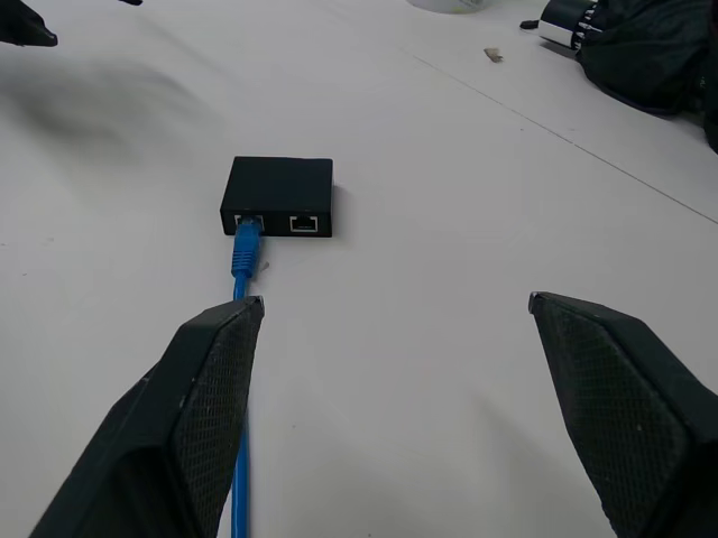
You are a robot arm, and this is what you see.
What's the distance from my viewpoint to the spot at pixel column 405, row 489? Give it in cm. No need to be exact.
13 cm
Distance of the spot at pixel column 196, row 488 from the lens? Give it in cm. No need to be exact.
6 cm
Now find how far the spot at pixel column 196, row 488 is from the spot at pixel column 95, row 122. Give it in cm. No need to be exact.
28 cm
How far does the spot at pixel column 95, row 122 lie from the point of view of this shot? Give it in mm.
271 mm
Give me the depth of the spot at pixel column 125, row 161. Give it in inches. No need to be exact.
10 in
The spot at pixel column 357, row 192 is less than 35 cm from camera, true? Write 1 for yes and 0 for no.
1
